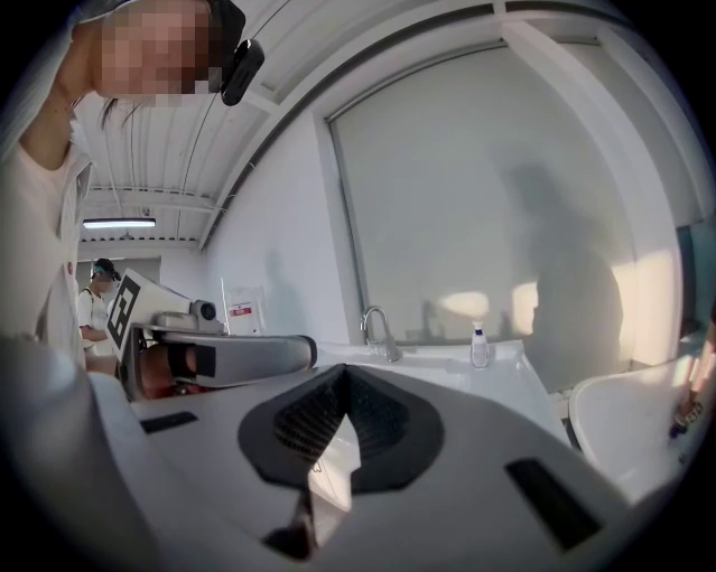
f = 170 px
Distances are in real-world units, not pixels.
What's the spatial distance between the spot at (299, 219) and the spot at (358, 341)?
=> About 32.5 inches
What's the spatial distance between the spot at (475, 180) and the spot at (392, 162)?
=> About 17.3 inches
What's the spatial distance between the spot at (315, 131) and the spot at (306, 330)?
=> About 53.0 inches
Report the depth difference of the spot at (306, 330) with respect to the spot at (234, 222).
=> About -26.3 inches
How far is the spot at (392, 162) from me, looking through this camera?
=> About 31.1 inches
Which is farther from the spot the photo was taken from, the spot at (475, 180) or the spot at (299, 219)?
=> The spot at (299, 219)
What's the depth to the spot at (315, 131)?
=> About 34.8 inches
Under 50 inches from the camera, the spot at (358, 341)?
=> Yes
